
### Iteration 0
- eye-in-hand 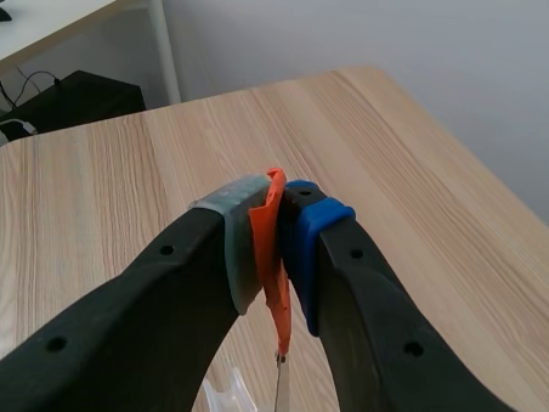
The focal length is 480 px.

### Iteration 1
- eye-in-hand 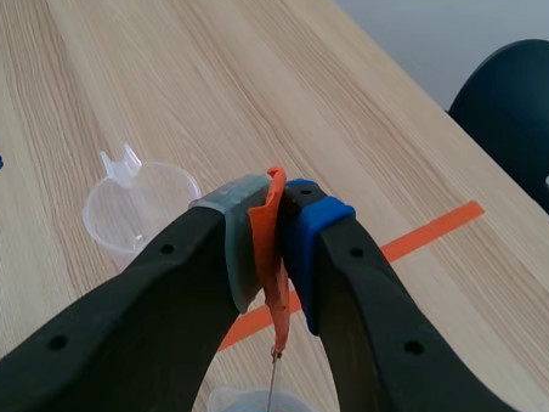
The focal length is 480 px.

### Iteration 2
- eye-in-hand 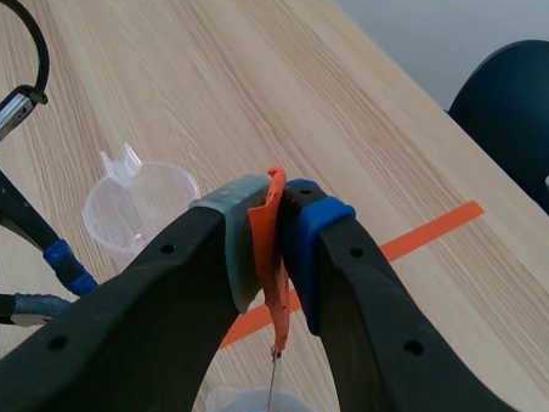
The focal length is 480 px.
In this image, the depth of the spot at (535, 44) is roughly 59 cm.
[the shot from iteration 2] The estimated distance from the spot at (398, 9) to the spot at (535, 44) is 54 cm.
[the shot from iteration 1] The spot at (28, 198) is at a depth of 52 cm.
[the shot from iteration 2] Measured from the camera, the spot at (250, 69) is 63 cm away.
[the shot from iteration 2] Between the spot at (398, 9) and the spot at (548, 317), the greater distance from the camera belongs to the spot at (398, 9).
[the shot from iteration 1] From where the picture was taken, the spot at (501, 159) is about 66 cm away.
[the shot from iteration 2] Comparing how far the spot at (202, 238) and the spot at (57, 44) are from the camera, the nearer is the spot at (202, 238).
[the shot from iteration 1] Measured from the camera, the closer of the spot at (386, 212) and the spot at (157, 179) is the spot at (157, 179).
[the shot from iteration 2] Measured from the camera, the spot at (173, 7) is 71 cm away.
